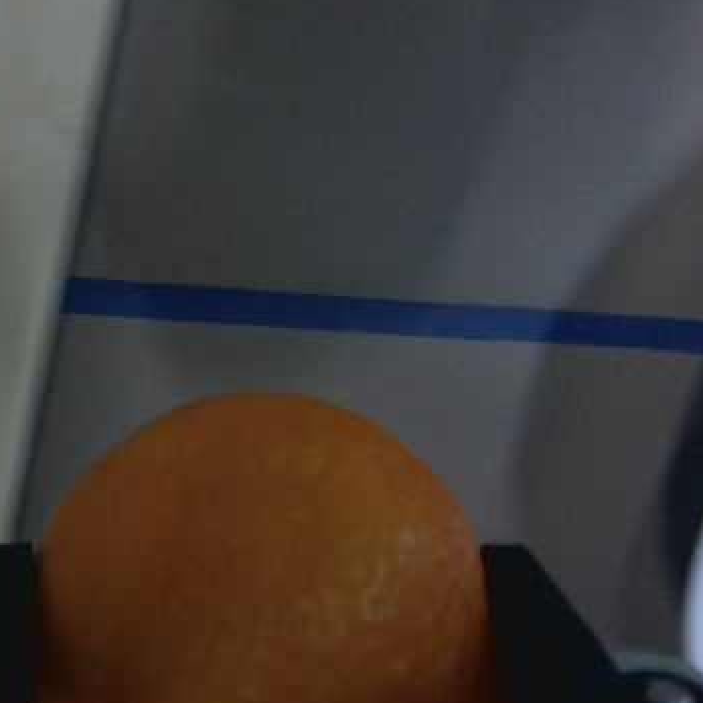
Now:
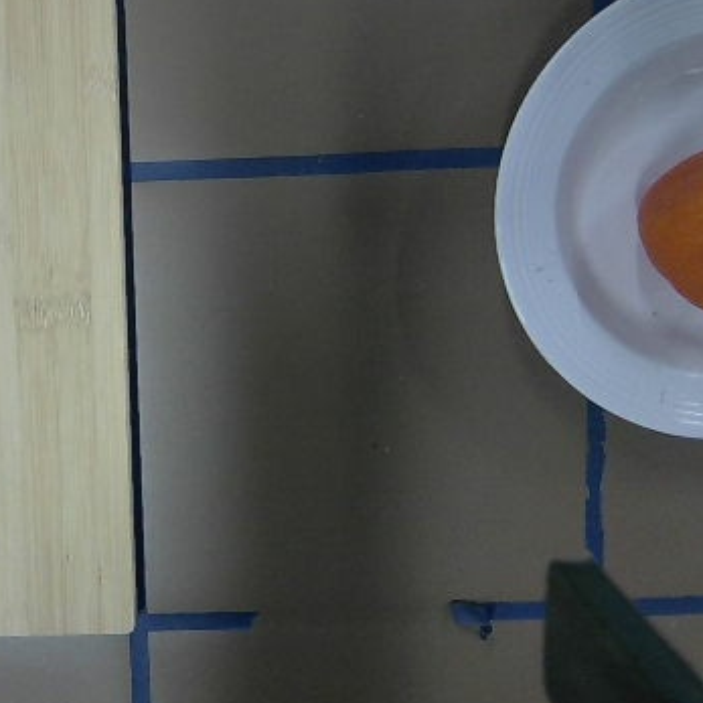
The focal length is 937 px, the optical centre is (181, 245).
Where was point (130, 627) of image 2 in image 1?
out of view
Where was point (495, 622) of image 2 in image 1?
out of view
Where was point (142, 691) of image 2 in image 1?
out of view
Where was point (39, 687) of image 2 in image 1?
out of view
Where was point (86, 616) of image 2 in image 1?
out of view
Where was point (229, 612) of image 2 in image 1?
out of view
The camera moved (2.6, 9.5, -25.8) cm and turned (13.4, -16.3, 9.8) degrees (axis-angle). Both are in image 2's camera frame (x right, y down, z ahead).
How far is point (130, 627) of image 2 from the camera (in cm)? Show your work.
Match in image 1: out of view, so can't triangulate
Depth ≈ 48.4 cm
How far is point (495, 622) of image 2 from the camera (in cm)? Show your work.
Match in image 1: out of view, so can't triangulate
Depth ≈ 49.6 cm
